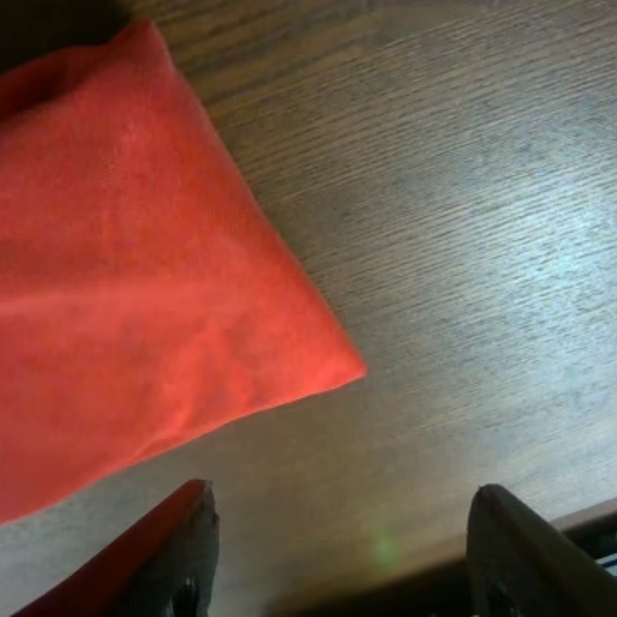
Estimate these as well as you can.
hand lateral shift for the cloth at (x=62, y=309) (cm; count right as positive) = -9
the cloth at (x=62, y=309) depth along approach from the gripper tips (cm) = 9
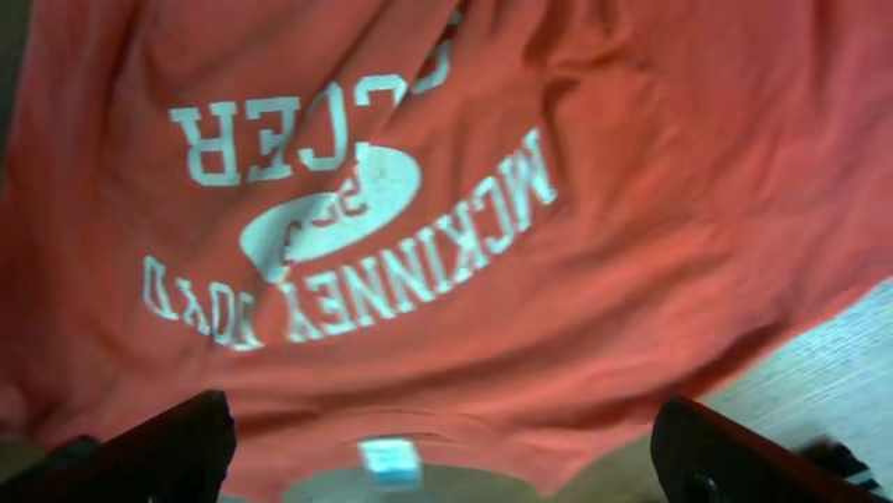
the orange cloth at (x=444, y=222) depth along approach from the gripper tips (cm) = 19
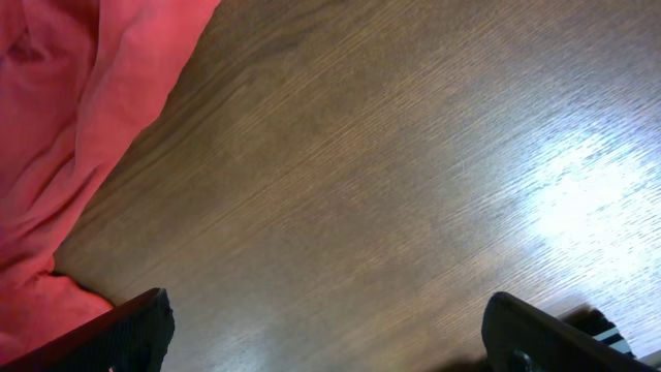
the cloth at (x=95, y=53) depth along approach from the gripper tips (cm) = 22
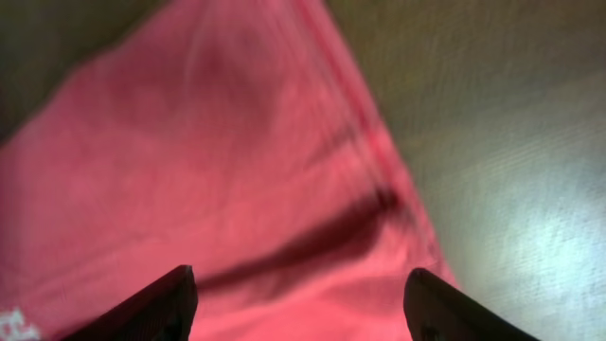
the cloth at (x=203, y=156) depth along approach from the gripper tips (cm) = 13
